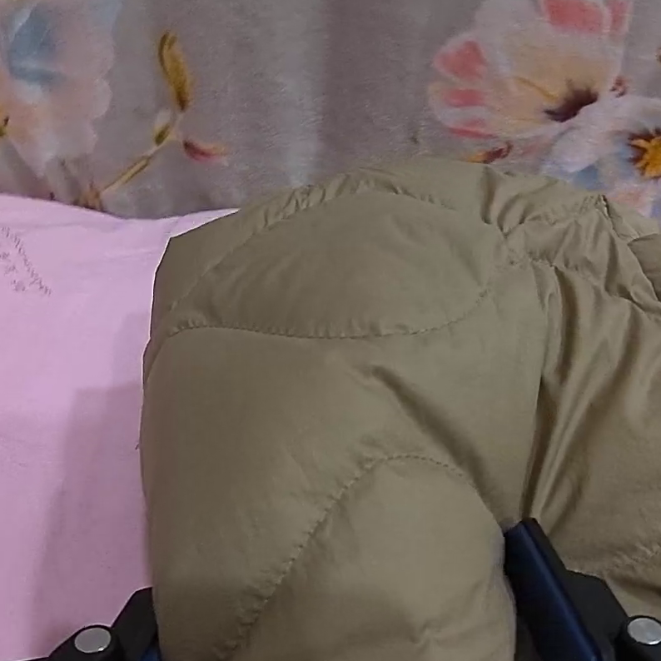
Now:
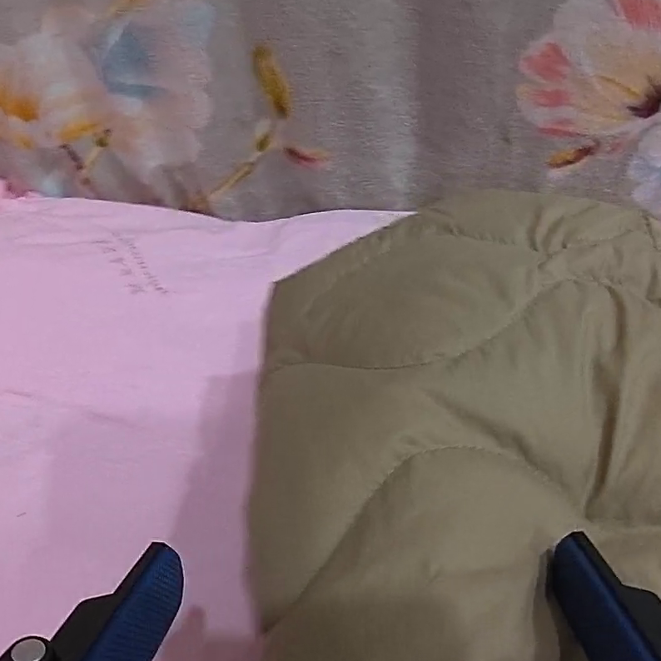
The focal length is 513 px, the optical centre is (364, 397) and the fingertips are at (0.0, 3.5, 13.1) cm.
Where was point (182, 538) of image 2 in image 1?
[52, 562]
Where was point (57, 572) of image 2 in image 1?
out of view
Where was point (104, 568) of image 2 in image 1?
out of view
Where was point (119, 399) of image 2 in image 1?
out of view
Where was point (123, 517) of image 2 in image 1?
out of view
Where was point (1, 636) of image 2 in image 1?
out of view
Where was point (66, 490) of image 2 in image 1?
out of view
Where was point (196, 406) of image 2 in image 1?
[72, 417]
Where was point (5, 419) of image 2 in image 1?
out of view
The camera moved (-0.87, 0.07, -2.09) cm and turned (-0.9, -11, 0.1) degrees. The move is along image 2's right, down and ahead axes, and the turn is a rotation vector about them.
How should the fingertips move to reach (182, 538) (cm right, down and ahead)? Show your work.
In image 1: (52, 562)
Lens distortion: too large to triangulate
Depth by eye ≈ 21.7 cm
Right of the camera ≈ -8.3 cm
Down from the camera ≈ 6.4 cm
Offset = (right, down, depth) - fingertips = (-8.3, 6.4, 21.7) - (0.0, 3.5, 13.1) = (-8.3, 2.9, 8.6) cm
If I closed now, would that point be between the fingertips? no
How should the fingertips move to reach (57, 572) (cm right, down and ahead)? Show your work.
In image 1: out of view, so can't triangulate
Depth by eye ≈ 19.2 cm
Right of the camera ≈ -13.9 cm
Down from the camera ≈ 7.9 cm
Offset = (right, down, depth) - fingertips = (-13.9, 7.9, 19.2) - (0.0, 3.5, 13.1) = (-13.9, 4.4, 6.1) cm
If I closed now, would that point be between the fingertips? no
